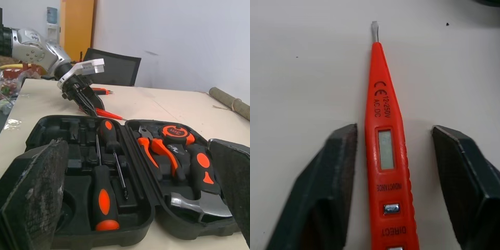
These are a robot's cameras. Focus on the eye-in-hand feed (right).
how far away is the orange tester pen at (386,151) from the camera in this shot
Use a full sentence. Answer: Along the camera's viewing axis, the orange tester pen at (386,151) is 89 mm out.
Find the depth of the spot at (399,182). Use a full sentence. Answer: The spot at (399,182) lies at roughly 84 mm from the camera.
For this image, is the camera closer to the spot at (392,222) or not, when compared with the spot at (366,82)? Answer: Yes.
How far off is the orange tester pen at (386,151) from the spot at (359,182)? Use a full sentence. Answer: The 3D distance between the spot at (359,182) and the orange tester pen at (386,151) comes to 20 mm.
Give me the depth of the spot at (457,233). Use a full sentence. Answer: The camera depth at the spot at (457,233) is 76 mm.
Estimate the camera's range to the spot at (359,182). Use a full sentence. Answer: The camera sees the spot at (359,182) at a depth of 94 mm.
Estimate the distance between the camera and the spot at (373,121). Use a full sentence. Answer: By my estimate, the spot at (373,121) is 94 mm from the camera.
